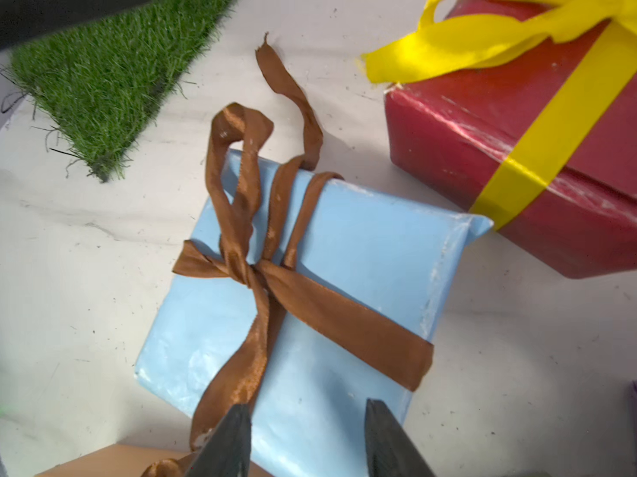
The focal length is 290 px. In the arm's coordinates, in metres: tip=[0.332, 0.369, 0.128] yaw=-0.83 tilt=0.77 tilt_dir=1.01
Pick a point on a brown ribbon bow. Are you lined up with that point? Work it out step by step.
Brown ribbon bow: at (393, 351)
Spot straight below the gripper: (323, 400)
Offset right in the image: about 0.030 m
Offset up in the image: about 0.019 m
Image right, in the arm's axes = (cos(yaw), sin(yaw)) = (cos(-0.83), sin(-0.83)) = (0.675, -0.738)
Image up, in the arm's axes = (-sin(yaw), cos(yaw)) = (0.738, 0.675)
Move = offset right * image right + offset up * image up = 0.030 * (0.675, -0.738) + 0.019 * (0.738, 0.675) = (0.034, -0.009) m
Target = tip + move = (0.332, 0.369) + (0.034, -0.009) = (0.366, 0.360) m
Length of the move = sqrt(0.034^2 + (-0.009)^2) = 0.035 m
Lined up (within 0.02 m)? 0.035 >= 0.02, so no
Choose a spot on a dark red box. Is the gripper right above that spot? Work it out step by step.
Dark red box: at (629, 207)
Spot straight below the gripper: (323, 400)
Offset right in the image: about 0.121 m
Offset up in the image: about 0.070 m
Image right, in the arm's axes = (cos(yaw), sin(yaw)) = (cos(-0.83), sin(-0.83)) = (0.675, -0.738)
Image up, in the arm's axes = (-sin(yaw), cos(yaw)) = (0.738, 0.675)
Move = offset right * image right + offset up * image up = 0.121 * (0.675, -0.738) + 0.070 * (0.738, 0.675) = (0.133, -0.042) m
Target = tip + move = (0.332, 0.369) + (0.133, -0.042) = (0.465, 0.327) m
Length of the move = sqrt(0.133^2 + (-0.042)^2) = 0.139 m
Lined up (within 0.02 m)? 0.139 >= 0.02, so no
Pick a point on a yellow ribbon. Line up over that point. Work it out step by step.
Yellow ribbon: at (477, 40)
Spot straight below the gripper: (323, 400)
Offset right in the image: about 0.072 m
Offset up in the image: about 0.137 m
Image right, in the arm's axes = (cos(yaw), sin(yaw)) = (cos(-0.83), sin(-0.83)) = (0.675, -0.738)
Image up, in the arm's axes = (-sin(yaw), cos(yaw)) = (0.738, 0.675)
Move = offset right * image right + offset up * image up = 0.072 * (0.675, -0.738) + 0.137 * (0.738, 0.675) = (0.150, 0.039) m
Target = tip + move = (0.332, 0.369) + (0.150, 0.039) = (0.482, 0.408) m
Length of the move = sqrt(0.150^2 + 0.039^2) = 0.155 m
Lined up before moving (within 0.02 m)? 0.155 >= 0.02, so no
